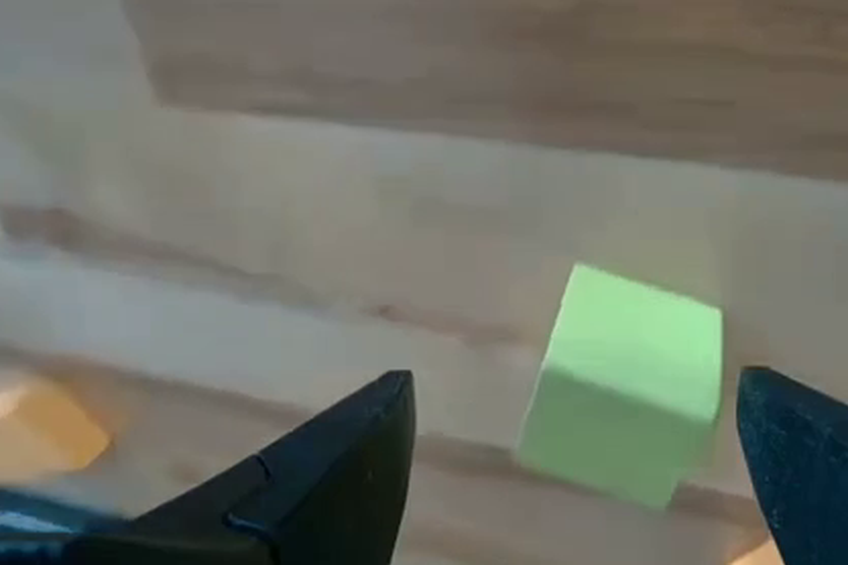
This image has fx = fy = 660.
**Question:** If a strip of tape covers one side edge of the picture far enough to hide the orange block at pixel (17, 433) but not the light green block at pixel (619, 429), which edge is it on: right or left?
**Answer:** left

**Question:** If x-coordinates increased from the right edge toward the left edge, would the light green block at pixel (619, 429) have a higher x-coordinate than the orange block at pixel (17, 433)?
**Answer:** no

